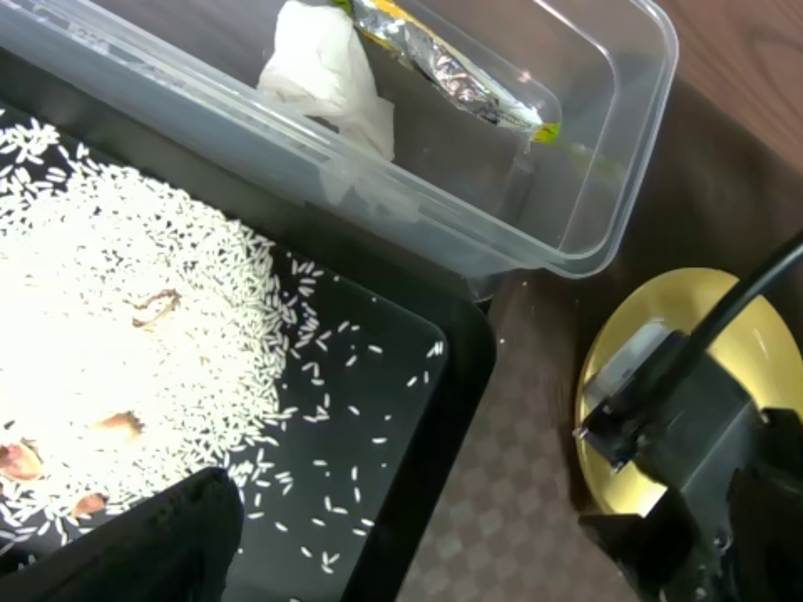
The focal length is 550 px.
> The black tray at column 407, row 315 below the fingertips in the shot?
No
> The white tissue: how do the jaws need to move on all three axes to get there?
Left by 7.5 cm; up by 5.7 cm; forward by 19.9 cm
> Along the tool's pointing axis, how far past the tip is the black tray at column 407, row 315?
18.1 cm
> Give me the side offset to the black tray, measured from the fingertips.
Left by 3.8 cm
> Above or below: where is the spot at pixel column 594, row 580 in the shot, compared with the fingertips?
Below
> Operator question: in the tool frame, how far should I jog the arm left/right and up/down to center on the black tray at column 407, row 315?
Left by 3.8 cm; down by 5.8 cm
